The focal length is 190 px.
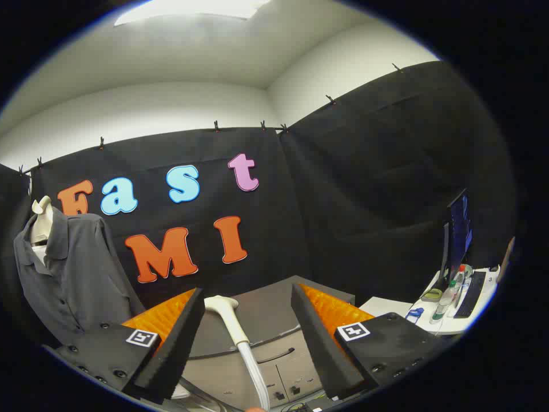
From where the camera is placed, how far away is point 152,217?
3.025 feet

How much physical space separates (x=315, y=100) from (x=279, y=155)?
2.273 ft

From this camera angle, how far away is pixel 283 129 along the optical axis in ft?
5.266

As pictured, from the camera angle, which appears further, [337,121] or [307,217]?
[307,217]

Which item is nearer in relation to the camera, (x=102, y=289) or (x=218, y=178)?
(x=102, y=289)

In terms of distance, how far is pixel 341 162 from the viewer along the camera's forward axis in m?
1.220

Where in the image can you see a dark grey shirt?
[72, 274]

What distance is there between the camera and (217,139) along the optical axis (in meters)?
1.296

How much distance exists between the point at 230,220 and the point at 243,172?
42.7cm

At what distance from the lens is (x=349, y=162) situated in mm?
1168

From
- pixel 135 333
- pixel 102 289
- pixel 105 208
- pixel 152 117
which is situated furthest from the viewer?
pixel 152 117

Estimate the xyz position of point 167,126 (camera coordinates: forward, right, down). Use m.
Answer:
(1.183, -0.816, -0.742)

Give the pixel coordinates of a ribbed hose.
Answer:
(257, 375)

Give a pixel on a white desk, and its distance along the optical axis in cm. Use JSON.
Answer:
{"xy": [389, 305], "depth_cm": 68.7}

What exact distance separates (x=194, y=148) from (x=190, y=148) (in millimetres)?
25

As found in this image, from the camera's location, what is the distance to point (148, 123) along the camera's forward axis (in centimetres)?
110.2

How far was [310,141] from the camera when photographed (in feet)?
4.609

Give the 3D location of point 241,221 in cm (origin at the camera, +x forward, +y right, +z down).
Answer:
(125.5, -22.2, 12.2)

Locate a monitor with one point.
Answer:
[458,234]

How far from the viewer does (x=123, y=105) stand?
0.986m

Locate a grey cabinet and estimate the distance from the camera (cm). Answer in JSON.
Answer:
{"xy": [275, 320], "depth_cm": 40.9}

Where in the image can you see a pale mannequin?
[42,220]

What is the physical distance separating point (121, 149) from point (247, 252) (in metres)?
1.201
